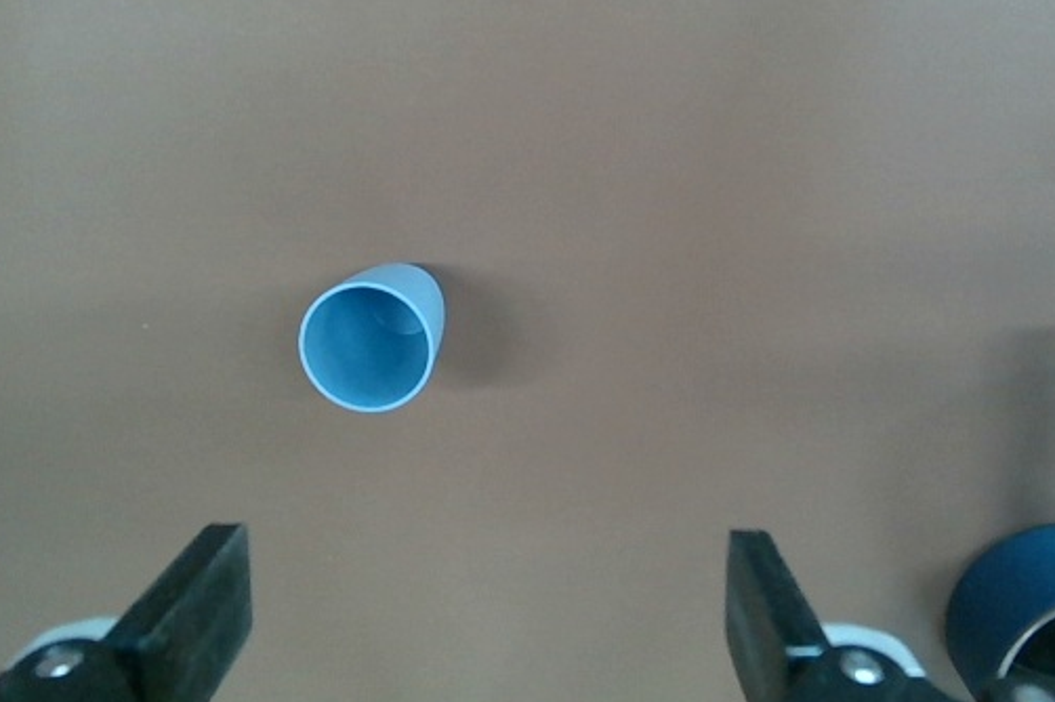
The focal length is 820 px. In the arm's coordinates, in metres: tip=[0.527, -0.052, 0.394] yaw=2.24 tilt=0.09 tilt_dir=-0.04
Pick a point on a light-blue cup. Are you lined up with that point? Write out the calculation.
Light-blue cup: pixel (368, 339)
Where the gripper would land: (561, 235)
Offset right in the image ≈ -0.128 m
Offset up in the image ≈ -0.063 m
Image right, in the arm's axes = (cos(yaw), sin(yaw)) = (cos(2.24), sin(2.24)) = (-0.620, 0.784)
Image up, in the arm's axes = (-sin(yaw), cos(yaw)) = (-0.784, -0.620)
Move = offset right * image right + offset up * image up = -0.128 * (-0.620, 0.784) + (-0.063) * (-0.784, -0.620) = (0.129, -0.061) m
Target = tip + move = (0.527, -0.052) + (0.129, -0.061) = (0.656, -0.113) m
Distance to move = sqrt(0.129^2 + (-0.061)^2) = 0.143 m
Lined up (within 0.02 m)? 0.143 >= 0.02, so no
